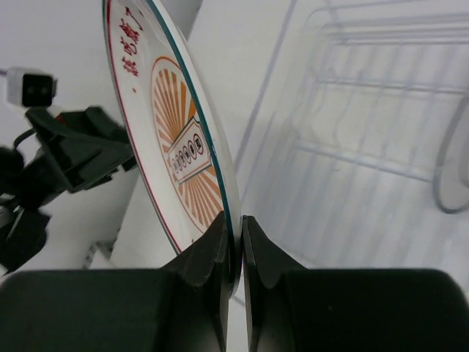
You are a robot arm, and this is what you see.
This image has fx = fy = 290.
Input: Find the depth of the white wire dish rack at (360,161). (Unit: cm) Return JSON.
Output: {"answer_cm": 39.1}
